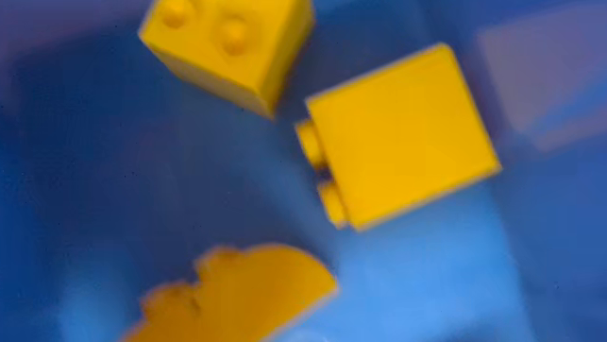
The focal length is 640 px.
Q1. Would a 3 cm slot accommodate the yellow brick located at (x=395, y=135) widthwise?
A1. Nope.

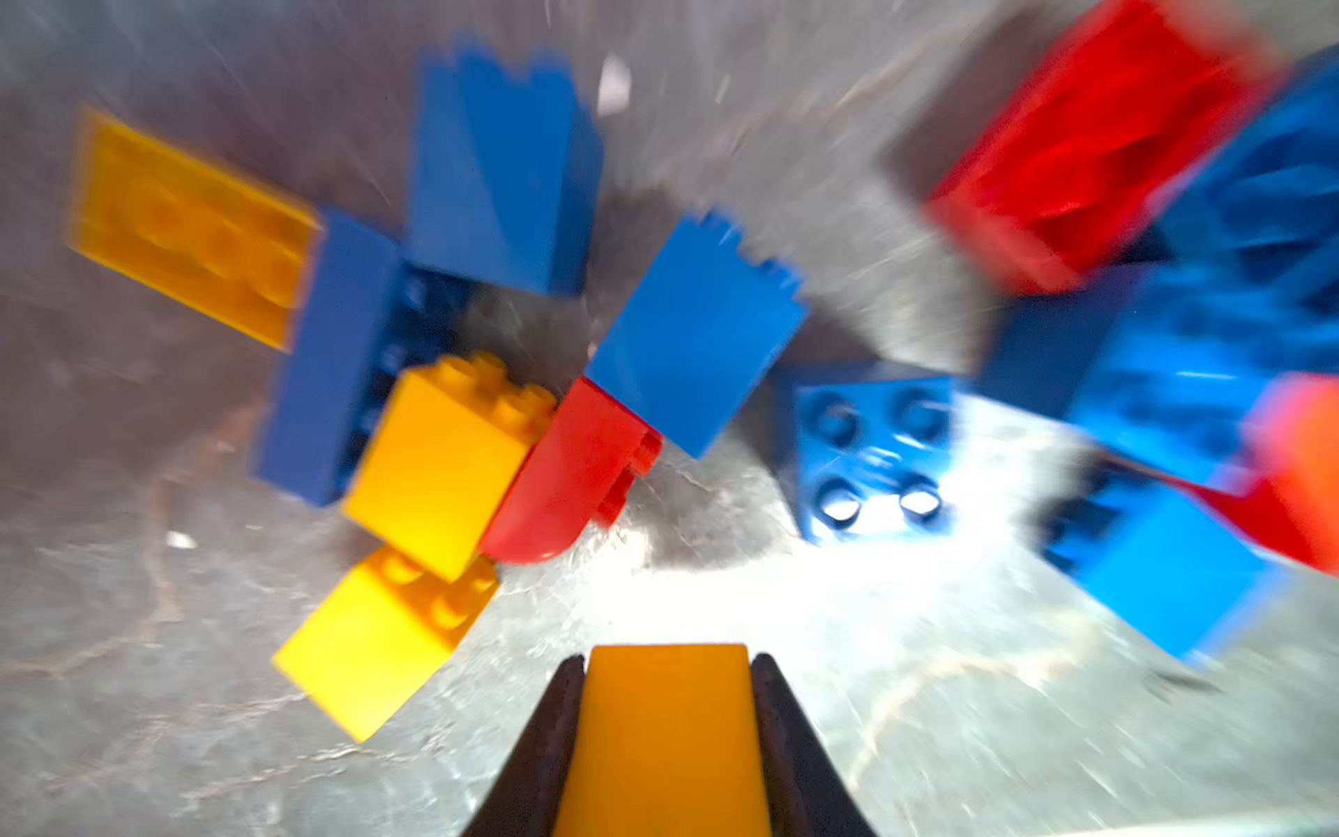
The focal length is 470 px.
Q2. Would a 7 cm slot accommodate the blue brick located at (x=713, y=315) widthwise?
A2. Yep.

